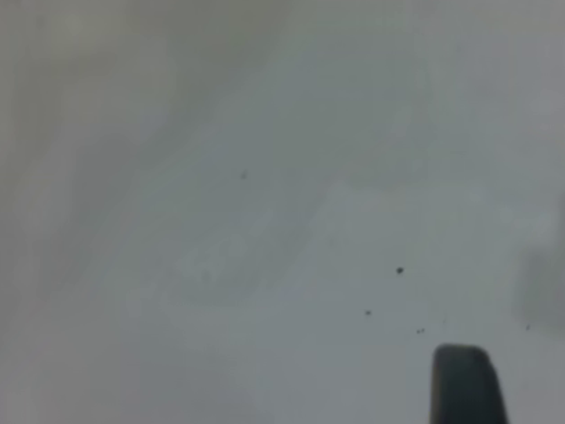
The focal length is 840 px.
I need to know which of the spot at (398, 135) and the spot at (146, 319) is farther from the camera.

The spot at (146, 319) is more distant.

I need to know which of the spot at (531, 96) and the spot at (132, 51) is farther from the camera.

The spot at (132, 51) is more distant.

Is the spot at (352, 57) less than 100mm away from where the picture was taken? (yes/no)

no

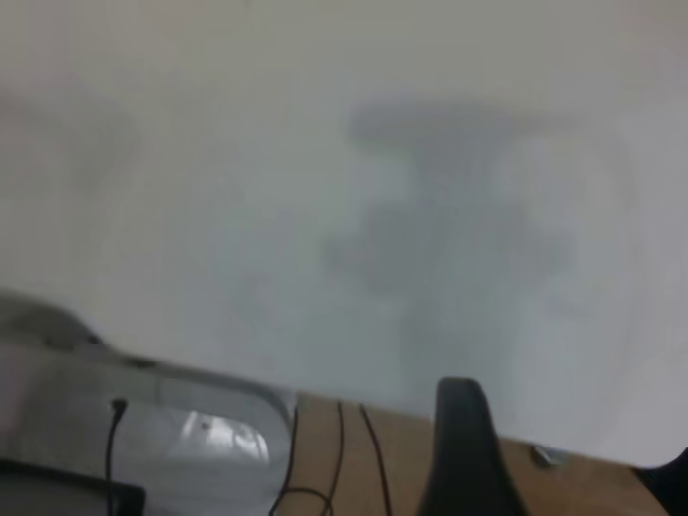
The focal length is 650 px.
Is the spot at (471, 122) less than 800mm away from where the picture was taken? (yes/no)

yes

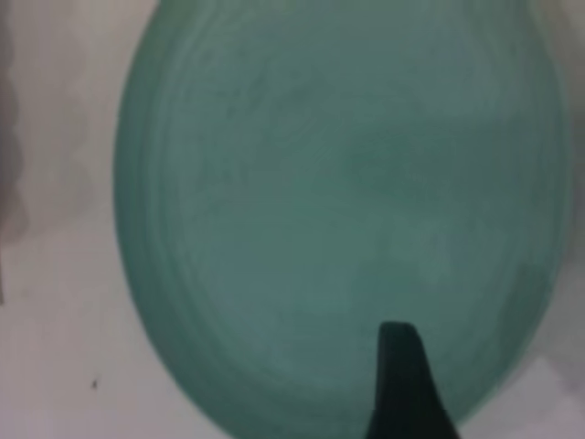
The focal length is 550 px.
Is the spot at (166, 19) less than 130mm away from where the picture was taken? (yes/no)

no

